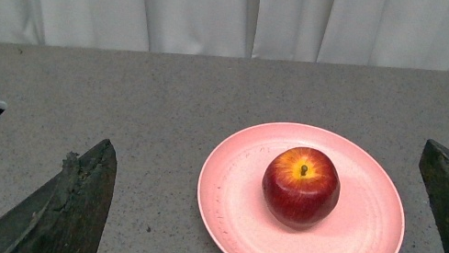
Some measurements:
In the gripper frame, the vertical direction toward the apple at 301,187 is down.
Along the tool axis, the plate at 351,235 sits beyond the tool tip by 7.1 inches.
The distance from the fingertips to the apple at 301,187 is 11.0 inches.
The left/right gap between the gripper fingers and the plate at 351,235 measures 4.7 inches right.
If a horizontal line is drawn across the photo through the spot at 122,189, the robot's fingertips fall above it.
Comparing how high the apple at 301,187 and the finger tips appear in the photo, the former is lower.
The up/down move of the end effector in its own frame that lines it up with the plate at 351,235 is 10.6 inches down.
